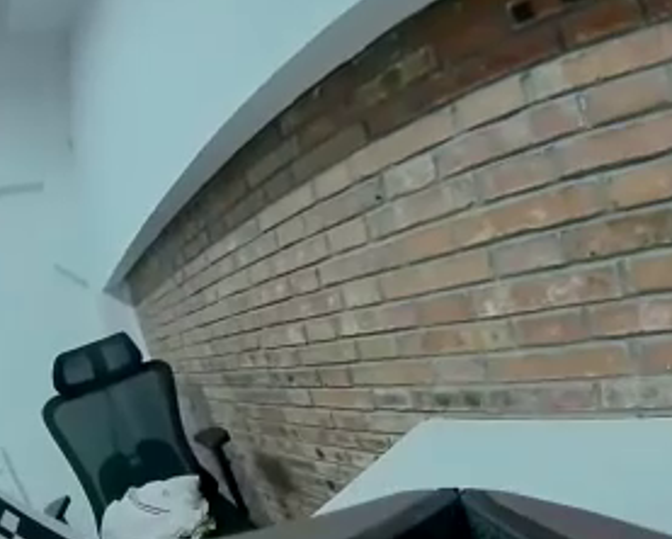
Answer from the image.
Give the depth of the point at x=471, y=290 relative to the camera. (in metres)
Estimated at 0.562 metres.
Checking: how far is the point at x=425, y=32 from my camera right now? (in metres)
About 0.550 metres from the camera.
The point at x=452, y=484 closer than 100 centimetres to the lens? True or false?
true
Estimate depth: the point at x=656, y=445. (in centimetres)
31.1 centimetres from the camera.
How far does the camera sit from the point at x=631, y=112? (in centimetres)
34.6 centimetres, roughly.
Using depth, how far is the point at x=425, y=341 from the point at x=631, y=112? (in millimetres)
Best guess: 496 millimetres.
